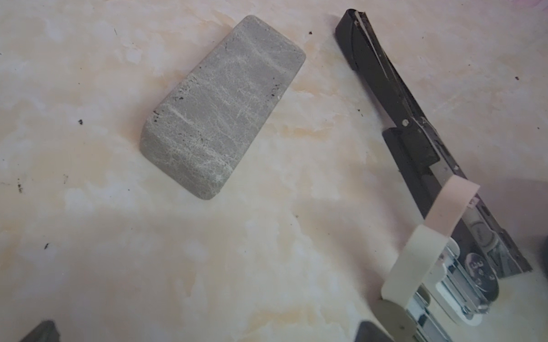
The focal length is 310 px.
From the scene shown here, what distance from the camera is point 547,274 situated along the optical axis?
0.344m

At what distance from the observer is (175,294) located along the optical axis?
0.180 meters

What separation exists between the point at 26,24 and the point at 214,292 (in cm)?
24.5

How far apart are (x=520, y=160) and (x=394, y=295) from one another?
0.949 feet

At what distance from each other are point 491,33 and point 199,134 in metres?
0.557

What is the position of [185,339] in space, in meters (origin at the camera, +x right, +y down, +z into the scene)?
(-0.052, 0.092, 0.173)

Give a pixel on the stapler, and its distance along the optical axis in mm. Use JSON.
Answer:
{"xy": [406, 129], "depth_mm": 322}

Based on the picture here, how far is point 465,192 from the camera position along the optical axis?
0.229 meters

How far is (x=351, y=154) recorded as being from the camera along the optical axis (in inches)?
11.99

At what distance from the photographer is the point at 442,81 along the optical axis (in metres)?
0.433

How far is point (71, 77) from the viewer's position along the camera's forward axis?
206 mm

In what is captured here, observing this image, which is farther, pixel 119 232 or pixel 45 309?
pixel 119 232

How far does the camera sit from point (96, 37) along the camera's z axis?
0.761ft

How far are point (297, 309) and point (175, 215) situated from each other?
0.330 feet

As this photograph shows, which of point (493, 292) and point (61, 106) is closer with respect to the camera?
point (61, 106)

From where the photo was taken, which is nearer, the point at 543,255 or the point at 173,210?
the point at 173,210

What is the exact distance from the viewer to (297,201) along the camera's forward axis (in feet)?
0.831

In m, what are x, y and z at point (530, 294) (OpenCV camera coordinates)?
(0.212, 0.098, 0.323)
